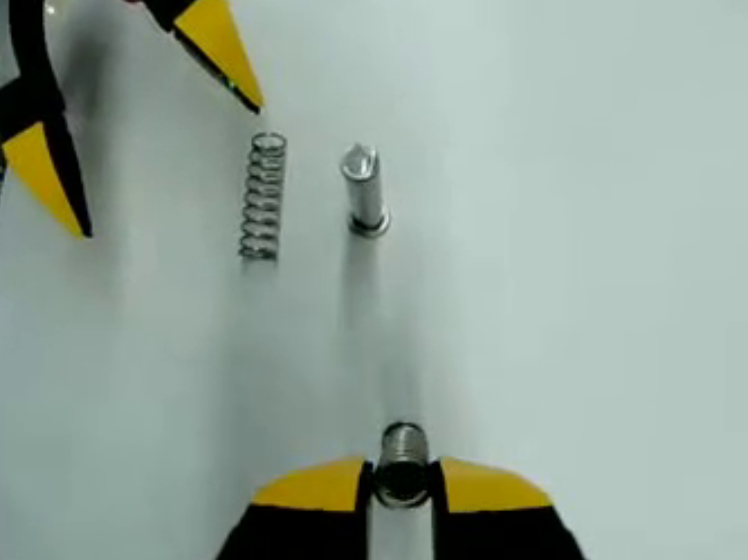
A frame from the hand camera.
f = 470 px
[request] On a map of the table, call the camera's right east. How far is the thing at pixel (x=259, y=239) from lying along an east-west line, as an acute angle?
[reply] 89°
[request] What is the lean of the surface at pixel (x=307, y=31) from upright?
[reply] 90°
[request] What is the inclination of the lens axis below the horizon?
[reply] 80°
